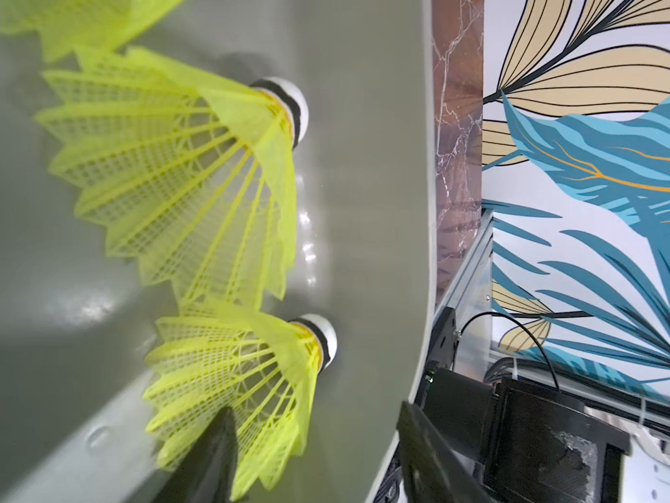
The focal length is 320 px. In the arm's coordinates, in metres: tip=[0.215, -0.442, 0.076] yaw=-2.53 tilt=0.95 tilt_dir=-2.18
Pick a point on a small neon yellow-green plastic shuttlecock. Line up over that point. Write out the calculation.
Small neon yellow-green plastic shuttlecock: at (237, 358)
Where the gripper would land: (218, 361)
Gap right in the picture: about 0.005 m
Gap up in the picture: about 0.000 m
Picture right, in the arm's axes = (cos(yaw), sin(yaw)) = (cos(-2.53), sin(-2.53)) = (-0.819, -0.574)
Picture up, in the arm's axes = (-sin(yaw), cos(yaw)) = (0.574, -0.819)
Move = gap right * picture right + gap up * picture up = 0.005 * (-0.819, -0.574) + 0.000 * (0.574, -0.819) = (-0.004, -0.003) m
Goal = tip + move = (0.215, -0.442) + (-0.004, -0.003) = (0.211, -0.445) m
Distance to move = sqrt((-0.004)^2 + (-0.003)^2) = 0.005 m
Lined up to begin with (within 0.02 m)? 0.005 < 0.02, so yes
